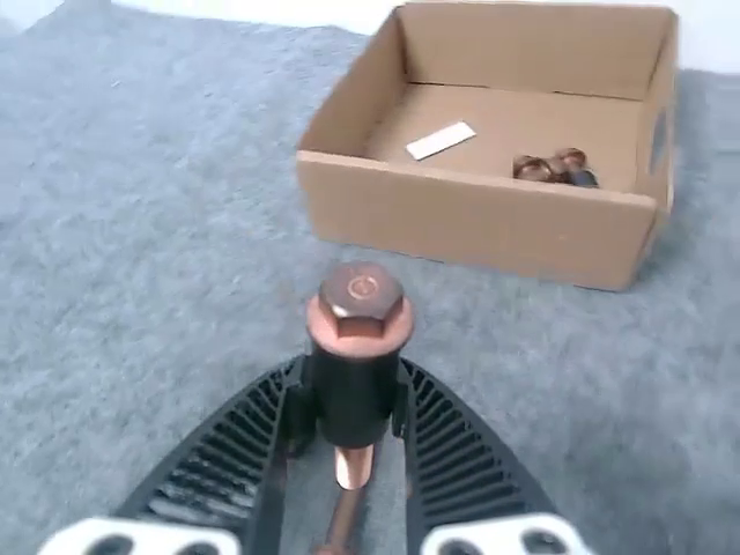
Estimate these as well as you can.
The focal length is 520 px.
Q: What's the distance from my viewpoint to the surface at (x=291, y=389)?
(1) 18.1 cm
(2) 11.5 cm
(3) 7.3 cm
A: 2
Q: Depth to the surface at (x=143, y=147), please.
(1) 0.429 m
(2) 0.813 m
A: 1
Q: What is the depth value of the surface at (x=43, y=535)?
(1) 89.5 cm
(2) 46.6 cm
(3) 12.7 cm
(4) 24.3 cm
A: 4
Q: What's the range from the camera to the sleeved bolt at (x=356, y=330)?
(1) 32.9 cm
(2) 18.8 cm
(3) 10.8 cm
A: 3
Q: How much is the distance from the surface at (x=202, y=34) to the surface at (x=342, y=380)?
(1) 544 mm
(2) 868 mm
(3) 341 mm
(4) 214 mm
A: 1
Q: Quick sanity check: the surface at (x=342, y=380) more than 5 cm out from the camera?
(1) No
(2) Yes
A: 2
